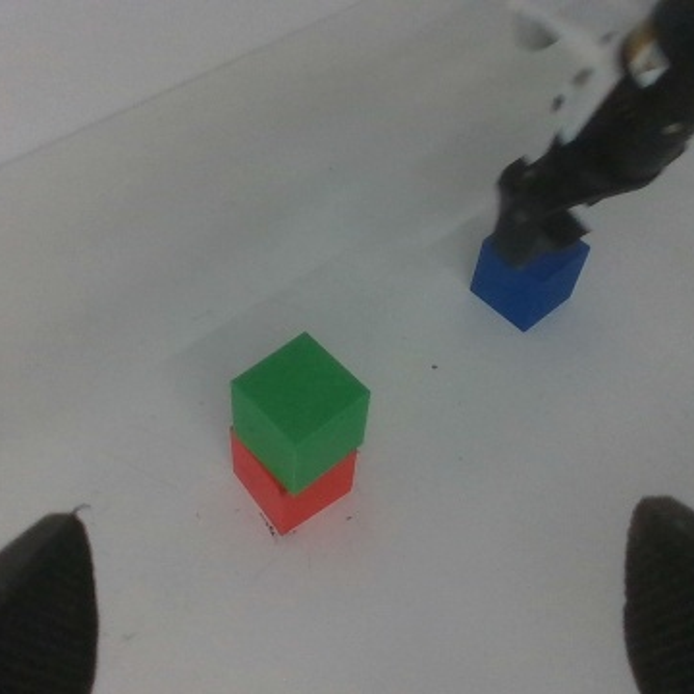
Test item: indicate whether the red cube near (305, 494) is located left or right of the gripper. Left
Distance of the green cube near (299, 398) from the gripper fingertips, in centimetres? 30.6 cm
